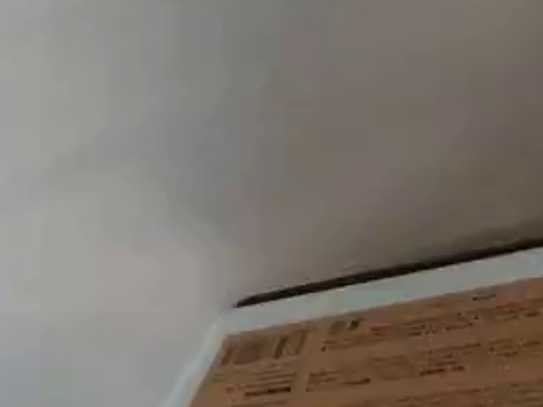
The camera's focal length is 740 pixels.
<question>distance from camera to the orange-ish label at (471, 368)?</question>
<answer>17.8 cm</answer>
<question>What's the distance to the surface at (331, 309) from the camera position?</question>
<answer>23.5 cm</answer>
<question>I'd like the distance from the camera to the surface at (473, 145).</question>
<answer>20.2 cm</answer>
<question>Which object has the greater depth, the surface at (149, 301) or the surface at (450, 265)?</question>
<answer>The surface at (149, 301)</answer>
